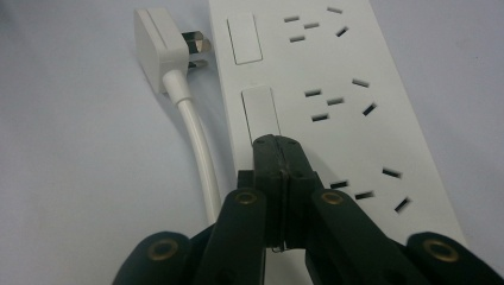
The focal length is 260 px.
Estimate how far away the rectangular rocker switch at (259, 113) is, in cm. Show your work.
Real size ≈ 1.4 cm
Edge pixels: (246, 116), (275, 110)
Apparent size = √((275 - 246)² + (116 - 110)²) = 30 px
Depth = focal length · real size / apparent size = 260 · 1.4 / 30 = 12.1 cm
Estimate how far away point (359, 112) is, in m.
0.117
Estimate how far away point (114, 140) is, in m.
0.146
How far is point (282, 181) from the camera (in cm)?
7.6
